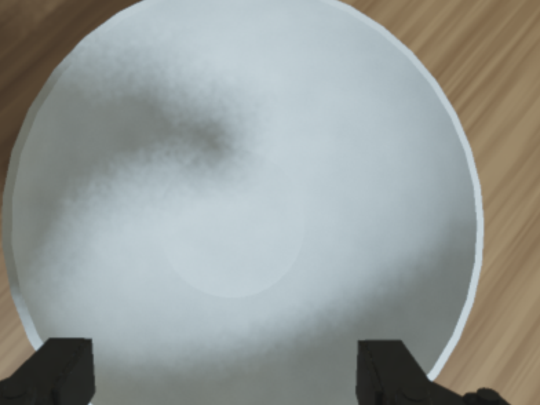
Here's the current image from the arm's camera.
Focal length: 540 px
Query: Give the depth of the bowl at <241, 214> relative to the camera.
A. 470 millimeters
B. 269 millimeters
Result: B
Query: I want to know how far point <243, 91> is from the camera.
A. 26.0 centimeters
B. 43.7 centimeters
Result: A
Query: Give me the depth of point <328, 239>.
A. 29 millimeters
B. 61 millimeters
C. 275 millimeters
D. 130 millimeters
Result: C
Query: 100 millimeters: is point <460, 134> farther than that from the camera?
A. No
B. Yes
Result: B
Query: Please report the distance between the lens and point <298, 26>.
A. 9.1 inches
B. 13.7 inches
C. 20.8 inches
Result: A
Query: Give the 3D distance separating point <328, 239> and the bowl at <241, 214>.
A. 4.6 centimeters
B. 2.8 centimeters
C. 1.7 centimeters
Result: A
